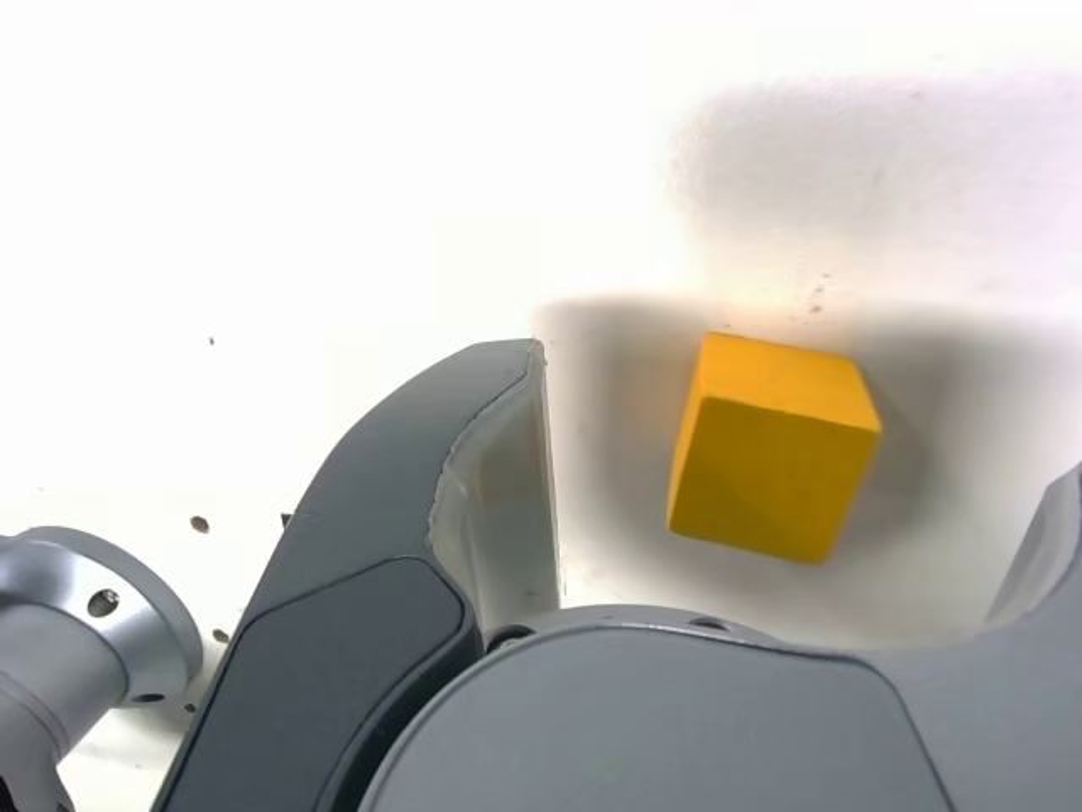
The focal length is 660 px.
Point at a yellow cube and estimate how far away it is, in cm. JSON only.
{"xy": [773, 445], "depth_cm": 15.0}
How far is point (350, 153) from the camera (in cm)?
18.2
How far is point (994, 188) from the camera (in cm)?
15.0
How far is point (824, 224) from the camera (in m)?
0.16
